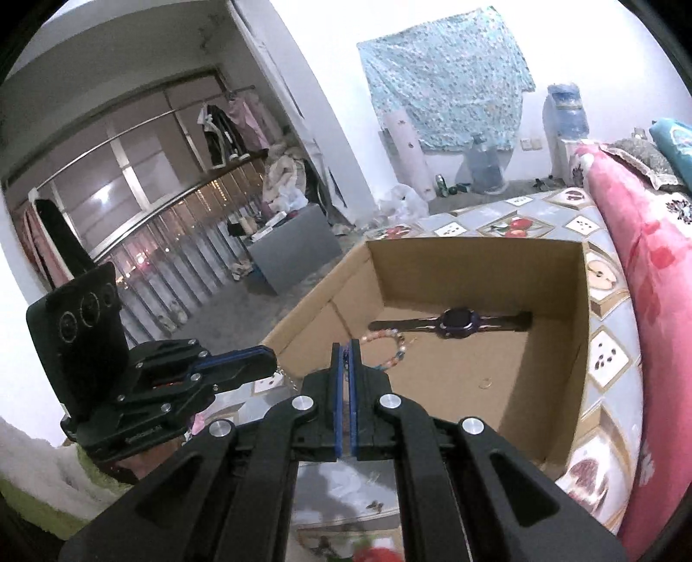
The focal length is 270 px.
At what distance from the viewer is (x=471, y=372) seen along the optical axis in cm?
26.1

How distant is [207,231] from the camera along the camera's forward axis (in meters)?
2.31

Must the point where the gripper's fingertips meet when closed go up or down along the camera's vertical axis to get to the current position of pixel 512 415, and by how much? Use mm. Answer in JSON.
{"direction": "down", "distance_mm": 89}

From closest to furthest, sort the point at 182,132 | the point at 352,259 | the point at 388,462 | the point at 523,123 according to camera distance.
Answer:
the point at 388,462, the point at 352,259, the point at 523,123, the point at 182,132

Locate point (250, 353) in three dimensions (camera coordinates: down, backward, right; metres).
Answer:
(0.041, -0.148, -0.055)

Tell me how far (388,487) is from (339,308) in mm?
235

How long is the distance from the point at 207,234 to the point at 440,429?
2.68 m

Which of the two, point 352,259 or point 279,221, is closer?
point 352,259

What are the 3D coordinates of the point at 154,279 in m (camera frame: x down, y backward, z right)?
(-0.053, -1.960, -1.712)

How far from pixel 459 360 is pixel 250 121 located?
8.477 feet

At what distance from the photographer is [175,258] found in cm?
210.2

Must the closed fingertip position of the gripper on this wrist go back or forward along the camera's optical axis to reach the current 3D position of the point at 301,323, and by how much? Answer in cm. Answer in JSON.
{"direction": "forward", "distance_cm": 19.2}

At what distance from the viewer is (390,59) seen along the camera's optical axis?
1.52 meters

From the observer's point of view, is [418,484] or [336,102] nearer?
[418,484]

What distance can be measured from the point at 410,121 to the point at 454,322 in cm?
206.8

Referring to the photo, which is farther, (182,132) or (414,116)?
(182,132)

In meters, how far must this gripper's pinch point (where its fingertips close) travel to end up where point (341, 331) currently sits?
0.24

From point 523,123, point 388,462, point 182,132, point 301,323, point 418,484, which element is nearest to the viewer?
point 418,484

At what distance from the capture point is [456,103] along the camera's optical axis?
1535mm

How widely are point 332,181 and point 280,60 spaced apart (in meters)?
1.10

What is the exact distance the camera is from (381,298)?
1.392ft

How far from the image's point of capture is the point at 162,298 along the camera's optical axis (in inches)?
79.62

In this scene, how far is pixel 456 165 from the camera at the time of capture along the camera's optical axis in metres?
1.87

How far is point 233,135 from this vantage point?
187.6cm

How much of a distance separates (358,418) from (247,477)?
0.04 m

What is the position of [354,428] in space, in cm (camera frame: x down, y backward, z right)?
(4.3, -7.2, 0.3)

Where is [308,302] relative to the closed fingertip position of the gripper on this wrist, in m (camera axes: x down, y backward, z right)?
(-0.015, -0.194, -0.044)
